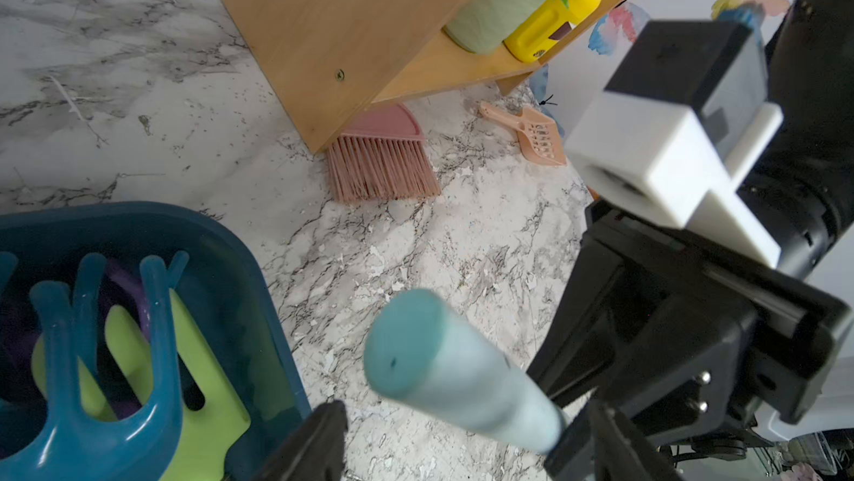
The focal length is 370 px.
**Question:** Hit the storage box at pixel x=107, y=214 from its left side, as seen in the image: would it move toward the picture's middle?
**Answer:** Yes.

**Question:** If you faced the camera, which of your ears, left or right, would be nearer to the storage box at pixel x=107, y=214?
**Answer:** Right.

